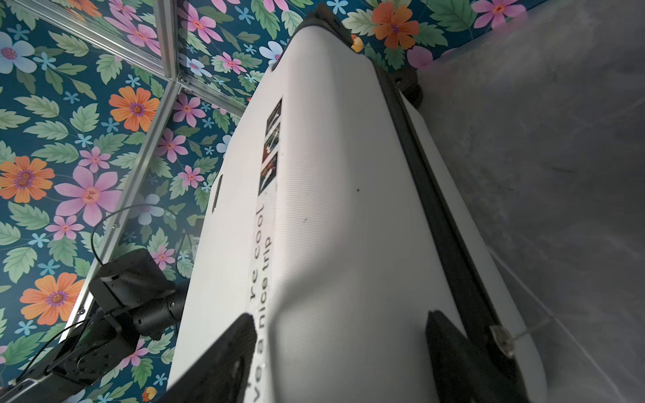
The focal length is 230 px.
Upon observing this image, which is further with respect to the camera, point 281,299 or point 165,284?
point 165,284

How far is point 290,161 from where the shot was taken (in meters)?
0.12

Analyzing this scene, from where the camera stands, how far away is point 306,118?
130mm

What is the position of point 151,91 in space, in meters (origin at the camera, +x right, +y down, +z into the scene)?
(-0.559, -0.294, 0.680)

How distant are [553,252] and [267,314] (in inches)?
9.30

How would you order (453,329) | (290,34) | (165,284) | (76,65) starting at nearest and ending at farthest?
(453,329) < (165,284) < (290,34) < (76,65)

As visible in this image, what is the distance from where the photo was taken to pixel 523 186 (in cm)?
22.3

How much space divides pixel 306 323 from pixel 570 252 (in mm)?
228

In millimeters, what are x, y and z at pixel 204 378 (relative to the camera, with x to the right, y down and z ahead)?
(-35, 46, 60)

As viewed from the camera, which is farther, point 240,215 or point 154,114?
point 154,114

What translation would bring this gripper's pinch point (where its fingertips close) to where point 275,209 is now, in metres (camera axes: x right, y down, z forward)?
(-0.028, -0.044, 0.014)

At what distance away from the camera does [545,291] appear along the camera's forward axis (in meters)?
0.19

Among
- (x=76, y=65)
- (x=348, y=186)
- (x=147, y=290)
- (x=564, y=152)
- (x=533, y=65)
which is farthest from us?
(x=76, y=65)

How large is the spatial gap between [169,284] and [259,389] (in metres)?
0.37

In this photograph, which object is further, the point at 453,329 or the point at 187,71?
the point at 187,71

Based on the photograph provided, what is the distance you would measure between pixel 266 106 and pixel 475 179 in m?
0.24

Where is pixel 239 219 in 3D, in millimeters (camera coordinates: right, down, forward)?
(-67, 16, 157)

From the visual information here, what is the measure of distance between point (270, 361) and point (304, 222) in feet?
0.15

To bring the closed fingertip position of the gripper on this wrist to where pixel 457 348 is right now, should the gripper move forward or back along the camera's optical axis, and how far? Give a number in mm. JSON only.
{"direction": "back", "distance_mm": 24}

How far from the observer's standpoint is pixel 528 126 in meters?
0.23

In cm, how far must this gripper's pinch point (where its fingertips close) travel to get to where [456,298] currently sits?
5.8

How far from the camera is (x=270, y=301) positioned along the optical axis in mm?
83

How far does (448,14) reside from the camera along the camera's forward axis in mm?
323

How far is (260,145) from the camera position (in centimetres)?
16.8

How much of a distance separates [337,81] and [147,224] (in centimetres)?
80.1

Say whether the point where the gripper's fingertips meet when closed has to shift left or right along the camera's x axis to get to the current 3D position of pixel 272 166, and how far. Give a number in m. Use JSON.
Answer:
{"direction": "left", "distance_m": 0.036}

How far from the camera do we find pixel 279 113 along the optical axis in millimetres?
153
